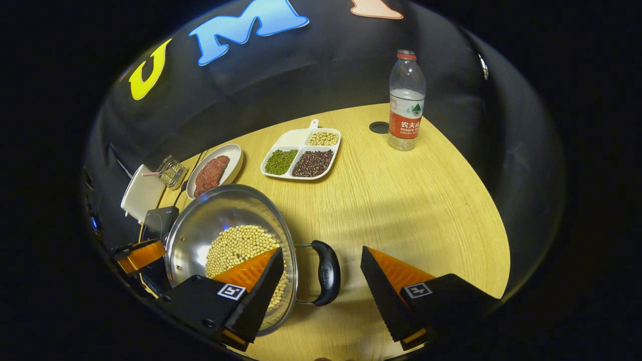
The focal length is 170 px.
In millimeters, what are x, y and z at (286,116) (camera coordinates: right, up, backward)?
(-122, 261, -493)

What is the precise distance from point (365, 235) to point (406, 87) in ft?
0.86

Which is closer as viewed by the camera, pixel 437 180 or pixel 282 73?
pixel 437 180

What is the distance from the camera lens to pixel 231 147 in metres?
0.43

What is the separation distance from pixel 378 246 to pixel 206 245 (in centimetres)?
31.4

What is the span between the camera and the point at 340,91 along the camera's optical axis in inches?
17.07

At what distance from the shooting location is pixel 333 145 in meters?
0.32

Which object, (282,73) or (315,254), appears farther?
(282,73)

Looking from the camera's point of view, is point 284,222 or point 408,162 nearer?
point 284,222

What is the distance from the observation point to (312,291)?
169 millimetres

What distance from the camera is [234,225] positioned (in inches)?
10.09

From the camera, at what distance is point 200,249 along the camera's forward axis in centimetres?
22.8

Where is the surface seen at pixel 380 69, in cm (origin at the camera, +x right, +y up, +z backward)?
(18.8, 41.8, -36.3)

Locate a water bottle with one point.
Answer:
[406,100]

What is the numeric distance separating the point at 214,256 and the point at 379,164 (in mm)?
371

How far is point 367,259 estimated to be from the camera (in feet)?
0.41

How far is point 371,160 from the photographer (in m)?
0.29

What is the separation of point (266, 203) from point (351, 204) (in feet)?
0.41

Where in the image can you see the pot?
(220,220)
